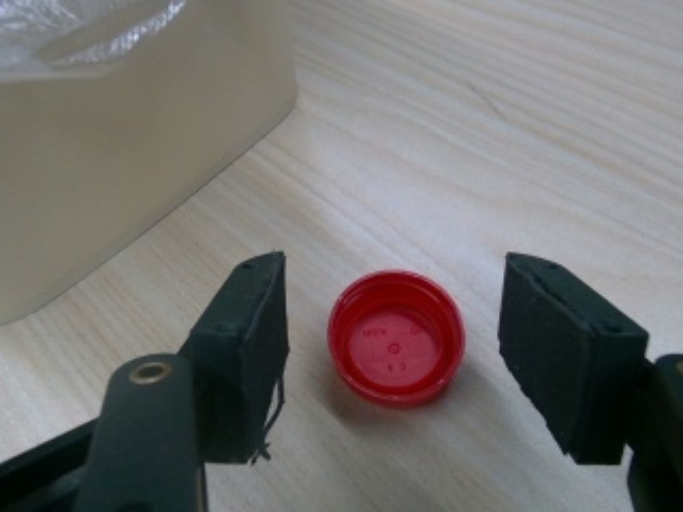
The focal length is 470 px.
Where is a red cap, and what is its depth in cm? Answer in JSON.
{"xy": [395, 329], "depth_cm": 12.1}
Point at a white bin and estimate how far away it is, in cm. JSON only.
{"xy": [50, 165], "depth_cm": 10.8}
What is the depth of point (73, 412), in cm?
11.6
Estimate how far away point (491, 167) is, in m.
0.153
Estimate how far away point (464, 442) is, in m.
0.108
